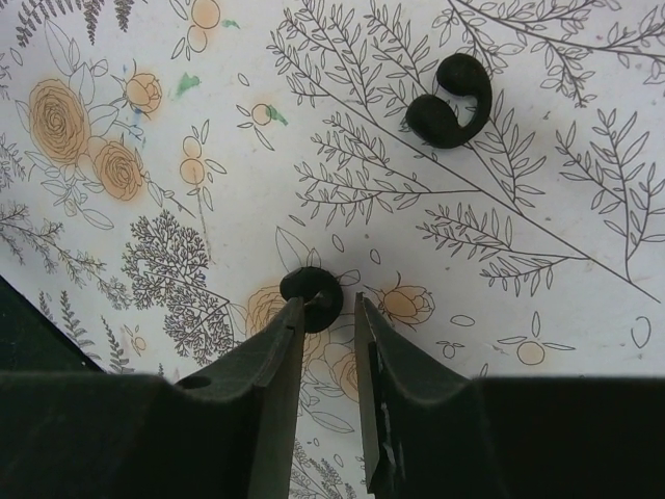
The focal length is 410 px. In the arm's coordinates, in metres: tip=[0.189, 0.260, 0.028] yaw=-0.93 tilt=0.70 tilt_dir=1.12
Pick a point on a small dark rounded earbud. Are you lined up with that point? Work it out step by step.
Small dark rounded earbud: at (462, 75)
Spot straight below the gripper: (342, 293)
Gap right in the picture ≈ 0.041 m
Gap up in the picture ≈ 0.077 m
Picture right, in the arm's axes = (cos(yaw), sin(yaw)) = (cos(-0.93), sin(-0.93)) = (0.598, -0.802)
Picture up, in the arm's axes = (-sin(yaw), cos(yaw)) = (0.802, 0.598)
Move = gap right · picture right + gap up · picture up = 0.041 · (0.598, -0.802) + 0.077 · (0.802, 0.598) = (0.086, 0.013) m
New position = tip + move = (0.189, 0.260) + (0.086, 0.013) = (0.275, 0.273) m
Distance to move = √(0.086² + 0.013²) = 0.087 m
Lined up (within 0.02 m)? 0.087 ≥ 0.02, so no
